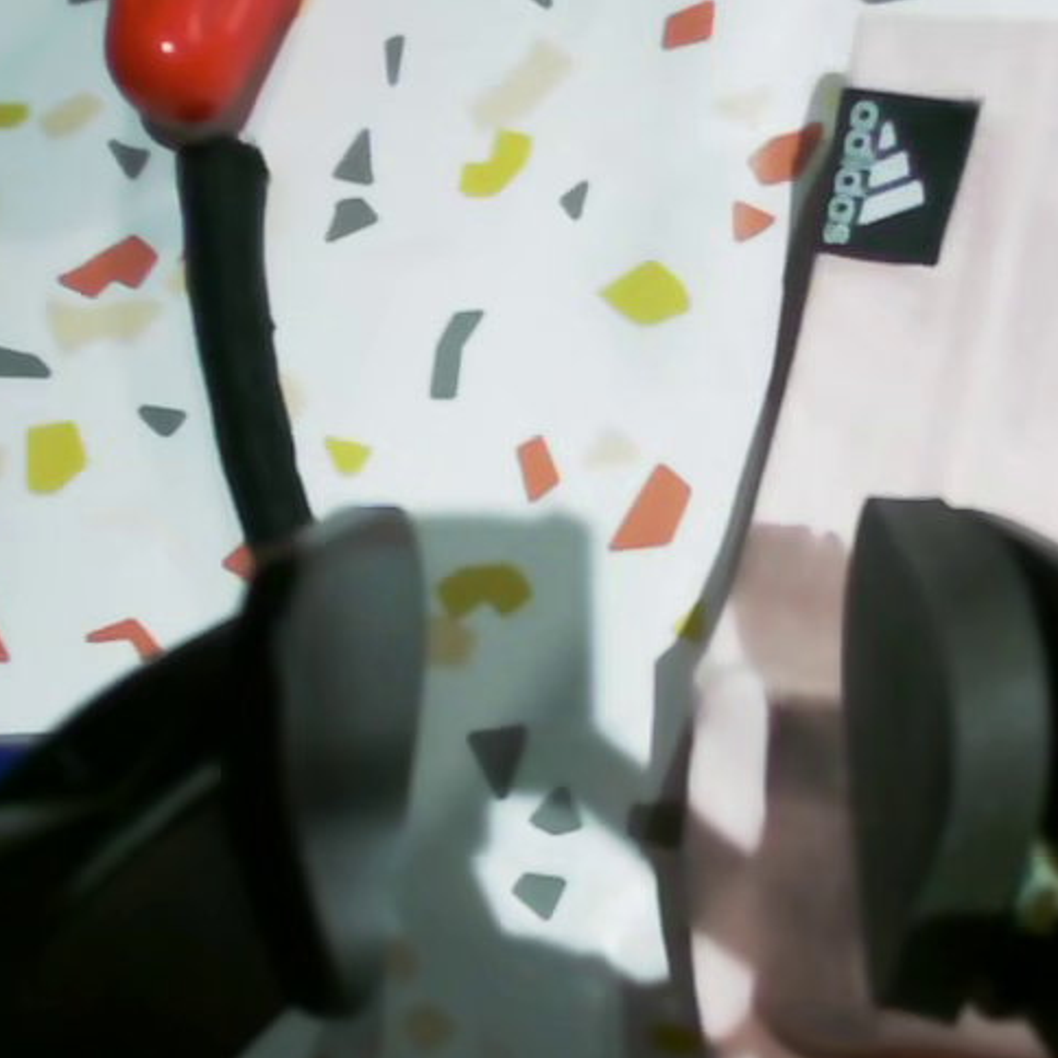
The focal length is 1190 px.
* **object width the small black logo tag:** 17 mm
